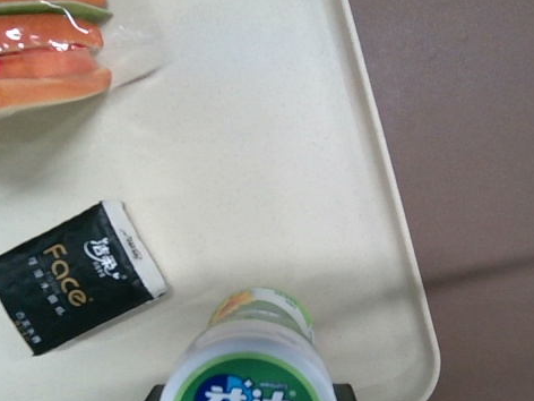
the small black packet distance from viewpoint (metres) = 0.212
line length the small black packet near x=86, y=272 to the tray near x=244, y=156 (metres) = 0.097
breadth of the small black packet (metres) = 0.052
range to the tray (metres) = 0.224
